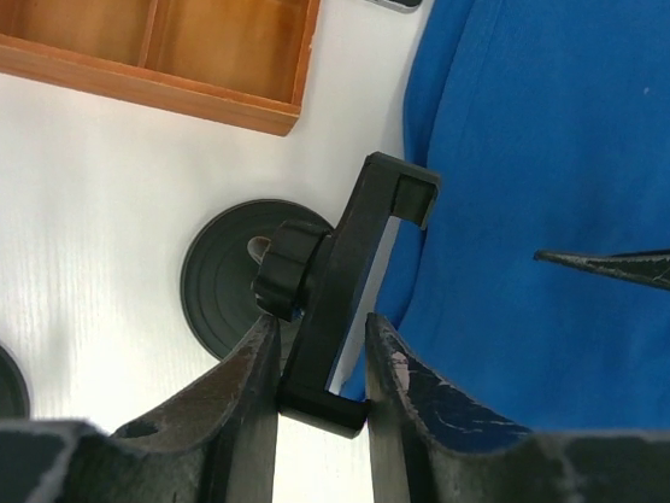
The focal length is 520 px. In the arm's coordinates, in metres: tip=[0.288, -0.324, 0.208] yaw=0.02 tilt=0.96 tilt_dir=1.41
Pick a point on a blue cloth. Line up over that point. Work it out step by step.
Blue cloth: at (600, 85)
Spot straight below the gripper: (323, 327)
Offset right in the picture ~ 0.233 m
Offset up in the picture ~ 0.149 m
Picture right, in the arm's axes = (cos(yaw), sin(yaw)) = (cos(0.02), sin(0.02)) = (1.000, 0.020)
Picture up, in the arm's axes = (-sin(yaw), cos(yaw)) = (-0.020, 1.000)
Move = offset right * picture right + offset up * picture up = 0.233 * (1.000, 0.020) + 0.149 * (-0.020, 1.000) = (0.230, 0.154) m
Target = tip + move = (0.288, -0.324) + (0.230, 0.154) = (0.518, -0.170) m
Distance to move = sqrt(0.230**2 + 0.154**2) = 0.277 m
Lined up already (within 0.02 m)? 0.277 >= 0.02, so no
